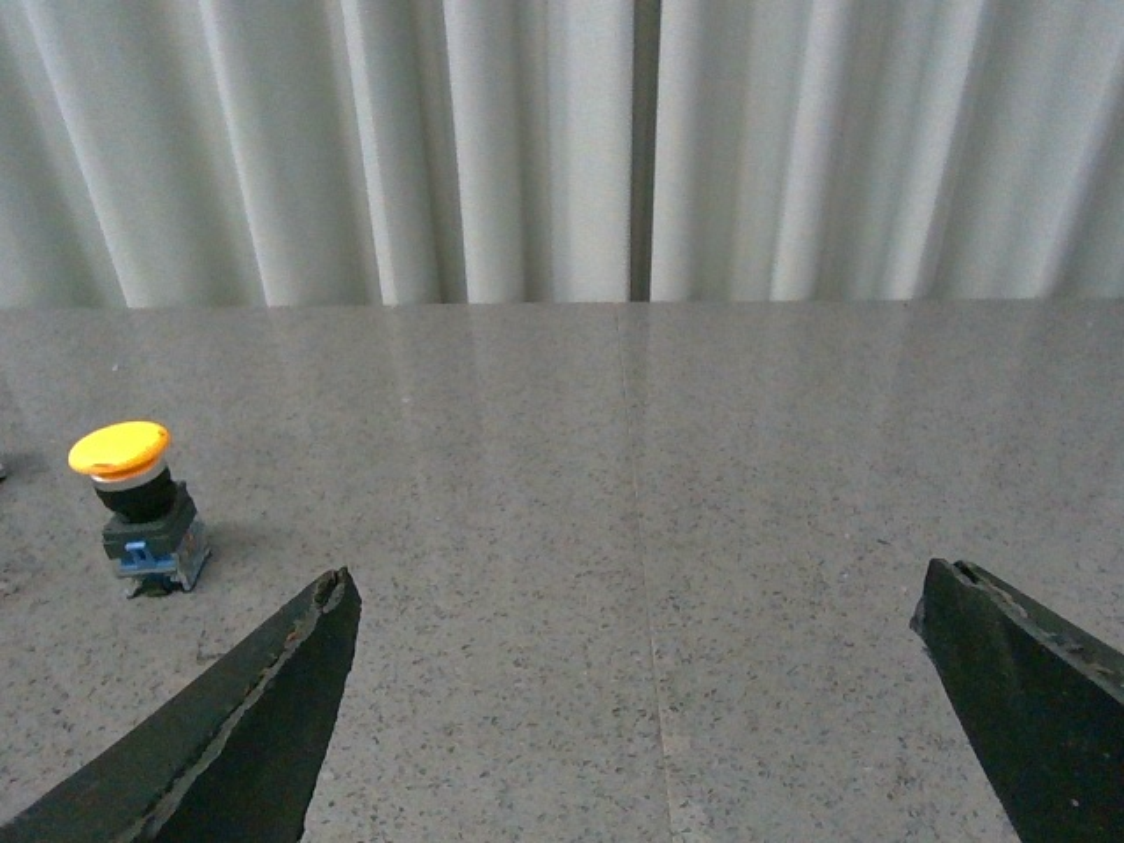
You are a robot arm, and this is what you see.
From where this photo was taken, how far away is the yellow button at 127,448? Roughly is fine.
12 inches.

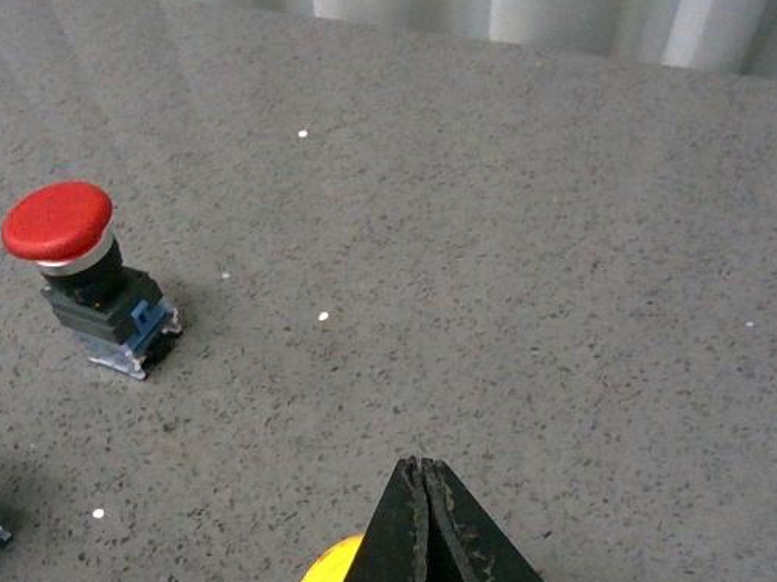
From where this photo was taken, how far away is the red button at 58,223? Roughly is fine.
8 inches.

